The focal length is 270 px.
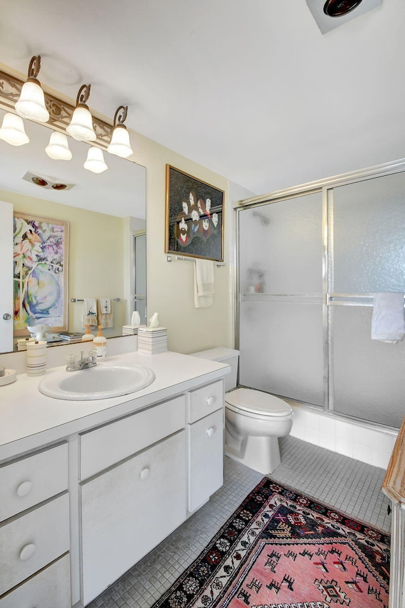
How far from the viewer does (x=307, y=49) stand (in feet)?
3.92

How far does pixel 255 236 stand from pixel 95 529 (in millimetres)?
2297

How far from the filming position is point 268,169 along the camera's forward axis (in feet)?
7.67

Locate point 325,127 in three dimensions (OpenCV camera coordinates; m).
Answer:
(0.78, -1.12, 1.74)

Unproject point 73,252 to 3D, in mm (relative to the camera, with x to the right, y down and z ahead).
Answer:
(-690, -275, 1470)

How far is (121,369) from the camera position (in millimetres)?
1378

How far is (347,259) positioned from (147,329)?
1530mm

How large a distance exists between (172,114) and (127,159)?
38 centimetres

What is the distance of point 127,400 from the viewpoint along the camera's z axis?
3.30 feet

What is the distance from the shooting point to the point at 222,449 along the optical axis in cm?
151

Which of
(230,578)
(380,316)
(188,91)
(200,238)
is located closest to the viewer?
(230,578)

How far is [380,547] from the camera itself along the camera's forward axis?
128 centimetres

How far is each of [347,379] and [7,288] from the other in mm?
2227

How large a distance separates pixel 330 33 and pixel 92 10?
0.94m

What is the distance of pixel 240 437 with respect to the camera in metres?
1.95

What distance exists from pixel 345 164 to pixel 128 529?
2.75 meters

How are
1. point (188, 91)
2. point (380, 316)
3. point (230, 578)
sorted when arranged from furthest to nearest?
point (380, 316) > point (188, 91) > point (230, 578)

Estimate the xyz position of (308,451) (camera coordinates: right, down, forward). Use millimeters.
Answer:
(812, 1130, 2104)

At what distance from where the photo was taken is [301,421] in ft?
7.42

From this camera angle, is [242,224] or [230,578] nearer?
[230,578]

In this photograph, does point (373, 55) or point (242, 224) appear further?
point (242, 224)

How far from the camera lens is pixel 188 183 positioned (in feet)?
7.04

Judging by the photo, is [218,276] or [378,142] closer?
[378,142]
